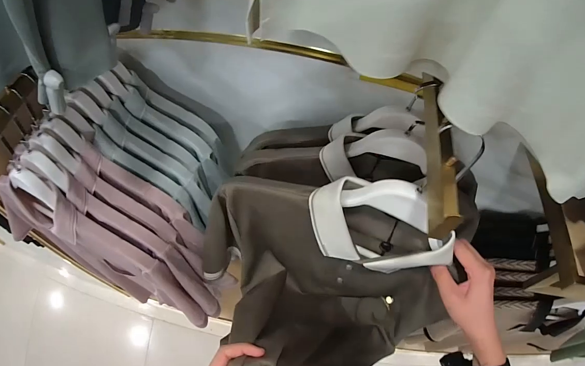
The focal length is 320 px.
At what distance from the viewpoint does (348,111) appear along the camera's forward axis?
0.582 m

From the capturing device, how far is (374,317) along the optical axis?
20.78 inches

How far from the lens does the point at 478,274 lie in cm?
32.0

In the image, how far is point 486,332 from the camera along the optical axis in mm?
306

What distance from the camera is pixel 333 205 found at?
35.7cm

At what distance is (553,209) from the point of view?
0.350m

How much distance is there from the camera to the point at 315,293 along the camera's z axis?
0.576m

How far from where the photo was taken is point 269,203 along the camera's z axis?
0.408m

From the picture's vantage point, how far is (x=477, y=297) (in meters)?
0.316
